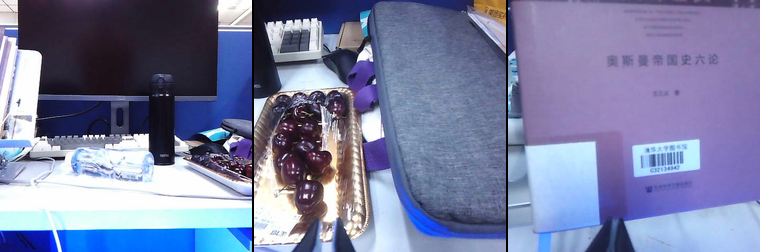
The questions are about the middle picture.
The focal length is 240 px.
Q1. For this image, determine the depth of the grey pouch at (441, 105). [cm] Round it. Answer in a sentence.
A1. The camera sees the grey pouch at (441, 105) at a depth of 25 cm.

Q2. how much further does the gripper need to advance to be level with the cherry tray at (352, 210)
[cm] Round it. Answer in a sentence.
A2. Counting only the direction the gripper points, the cherry tray at (352, 210) is ahead of the jaw tips by 8 cm.

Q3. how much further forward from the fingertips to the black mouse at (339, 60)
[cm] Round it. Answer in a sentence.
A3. To be level with the black mouse at (339, 60), the gripper must still advance 39 cm.

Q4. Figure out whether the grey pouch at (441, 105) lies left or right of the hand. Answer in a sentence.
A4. To grasp the grey pouch at (441, 105), the jaws have to slide right.

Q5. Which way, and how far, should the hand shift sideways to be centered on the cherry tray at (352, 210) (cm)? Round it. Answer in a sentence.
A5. With respect to the gripper tips, the lateral displacement of the cherry tray at (352, 210) is 1 cm to the right.

